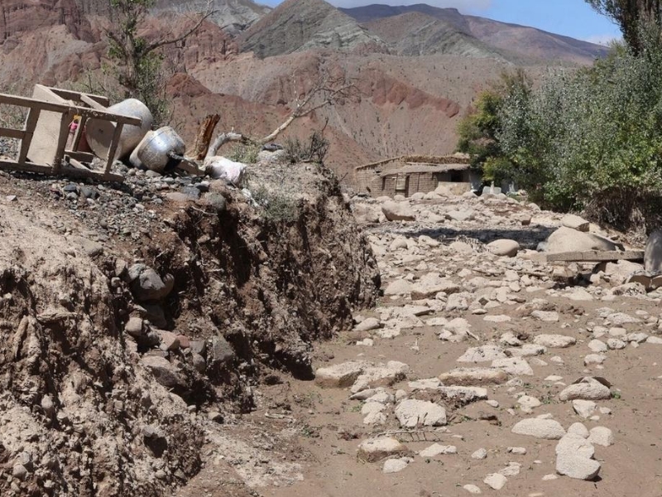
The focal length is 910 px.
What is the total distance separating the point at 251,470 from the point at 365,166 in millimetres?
21700

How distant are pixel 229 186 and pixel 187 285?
4.96 feet

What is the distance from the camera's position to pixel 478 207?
17008 mm

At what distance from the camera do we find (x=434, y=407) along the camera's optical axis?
608 centimetres

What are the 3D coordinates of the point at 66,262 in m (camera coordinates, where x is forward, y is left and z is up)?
(4.62, 1.36, -0.07)

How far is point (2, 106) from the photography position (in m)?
10.3

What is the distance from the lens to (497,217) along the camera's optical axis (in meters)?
16.0

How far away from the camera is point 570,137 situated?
15.0 m

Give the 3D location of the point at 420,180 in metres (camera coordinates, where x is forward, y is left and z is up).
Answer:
(25.08, -2.48, 1.86)

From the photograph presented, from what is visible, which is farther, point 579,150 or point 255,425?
point 579,150

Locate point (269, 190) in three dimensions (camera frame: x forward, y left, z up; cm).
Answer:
(790, 54, 50)

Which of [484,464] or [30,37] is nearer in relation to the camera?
[484,464]

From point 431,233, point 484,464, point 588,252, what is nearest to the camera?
point 484,464

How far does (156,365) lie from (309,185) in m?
3.96

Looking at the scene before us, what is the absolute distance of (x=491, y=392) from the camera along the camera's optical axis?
6.69m

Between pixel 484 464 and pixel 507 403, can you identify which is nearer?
pixel 484 464

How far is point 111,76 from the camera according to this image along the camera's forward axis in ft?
43.7

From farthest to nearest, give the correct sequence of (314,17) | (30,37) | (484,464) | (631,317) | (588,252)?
(314,17) > (30,37) > (588,252) > (631,317) > (484,464)

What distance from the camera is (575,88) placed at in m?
16.9

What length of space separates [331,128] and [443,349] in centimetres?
3984

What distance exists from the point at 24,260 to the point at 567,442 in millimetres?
3281

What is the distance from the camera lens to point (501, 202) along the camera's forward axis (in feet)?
58.1

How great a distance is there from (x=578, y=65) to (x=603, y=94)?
8364 millimetres
